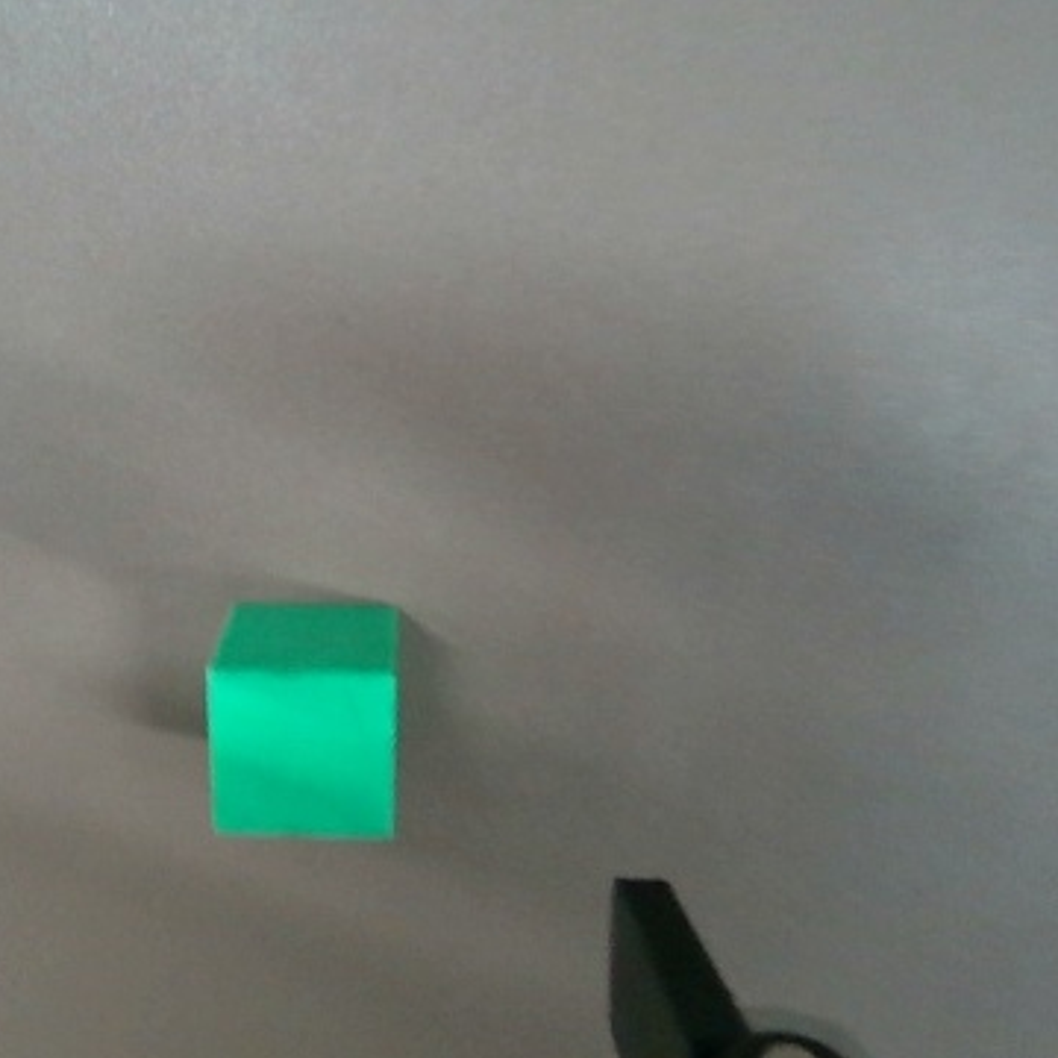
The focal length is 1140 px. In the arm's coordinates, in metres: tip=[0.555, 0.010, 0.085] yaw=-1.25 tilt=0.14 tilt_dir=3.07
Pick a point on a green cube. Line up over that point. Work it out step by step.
Green cube: at (304, 674)
Spot straight below the gripper: (323, 812)
Gap right in the image ~ -0.003 m
Gap up in the image ~ 0.026 m
Image right, in the arm's axes = (cos(yaw), sin(yaw)) = (cos(-1.25), sin(-1.25)) = (0.315, -0.949)
Image up, in the arm's axes = (-sin(yaw), cos(yaw)) = (0.949, 0.315)
Move = gap right * image right + gap up * image up = -0.003 * (0.315, -0.949) + 0.026 * (0.949, 0.315) = (0.024, 0.011) m
Goal = tip + move = (0.555, 0.010) + (0.024, 0.011) = (0.579, 0.021) m
Length of the move = sqrt(0.024**2 + 0.011**2) = 0.026 m
Lined up before the move (within 0.02 m)? 0.026 >= 0.02, so no
